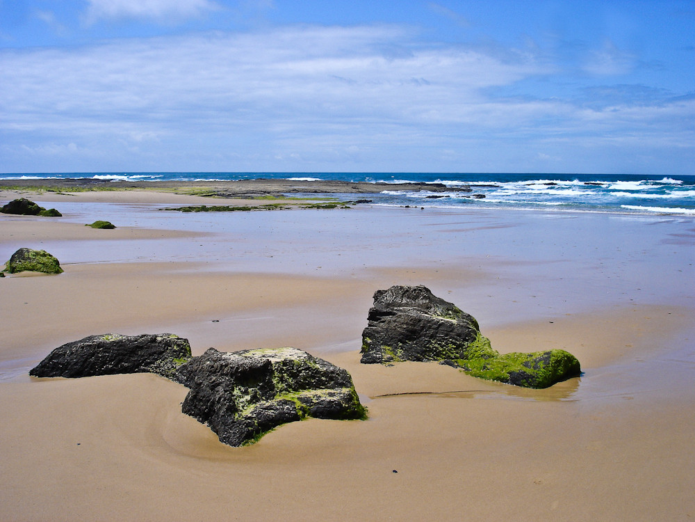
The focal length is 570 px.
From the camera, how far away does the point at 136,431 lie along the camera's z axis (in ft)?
13.5

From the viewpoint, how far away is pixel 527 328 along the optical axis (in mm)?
7324

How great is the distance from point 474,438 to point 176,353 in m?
2.82

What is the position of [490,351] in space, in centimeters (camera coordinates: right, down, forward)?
(143, 90, 566)

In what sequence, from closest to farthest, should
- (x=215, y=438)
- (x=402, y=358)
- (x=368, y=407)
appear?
(x=215, y=438) < (x=368, y=407) < (x=402, y=358)

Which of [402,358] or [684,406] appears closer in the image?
[684,406]

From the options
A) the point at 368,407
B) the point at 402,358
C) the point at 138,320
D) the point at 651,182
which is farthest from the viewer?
the point at 651,182

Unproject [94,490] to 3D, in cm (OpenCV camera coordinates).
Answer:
(-147, 133, 329)

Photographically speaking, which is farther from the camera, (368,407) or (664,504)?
(368,407)

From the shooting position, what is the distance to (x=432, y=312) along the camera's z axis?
6035 millimetres

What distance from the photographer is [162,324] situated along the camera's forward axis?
749 centimetres

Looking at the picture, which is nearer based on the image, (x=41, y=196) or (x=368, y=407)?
(x=368, y=407)

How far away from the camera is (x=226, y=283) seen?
33.3ft

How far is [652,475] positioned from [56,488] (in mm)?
3656

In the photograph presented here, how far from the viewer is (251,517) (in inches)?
121

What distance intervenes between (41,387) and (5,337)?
2218mm

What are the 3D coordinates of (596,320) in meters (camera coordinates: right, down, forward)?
(3.38, 0.81, 7.67)

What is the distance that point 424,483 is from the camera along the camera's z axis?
3.44 metres

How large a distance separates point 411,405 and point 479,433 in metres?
0.71

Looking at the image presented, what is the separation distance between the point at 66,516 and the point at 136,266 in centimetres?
951

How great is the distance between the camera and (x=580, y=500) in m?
3.30

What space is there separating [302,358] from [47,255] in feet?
27.8

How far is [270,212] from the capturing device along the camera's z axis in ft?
102
